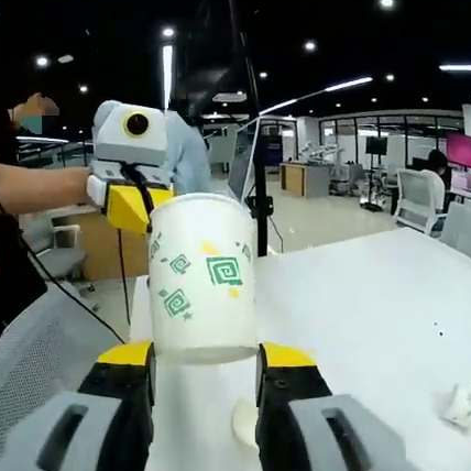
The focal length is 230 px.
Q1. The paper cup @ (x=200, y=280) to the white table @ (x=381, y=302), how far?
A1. 519 mm

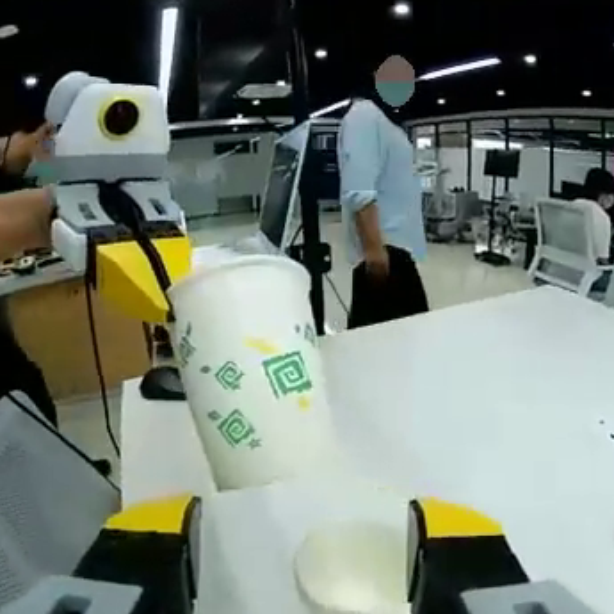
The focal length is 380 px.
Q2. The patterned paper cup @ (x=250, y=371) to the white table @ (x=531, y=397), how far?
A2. 518 mm

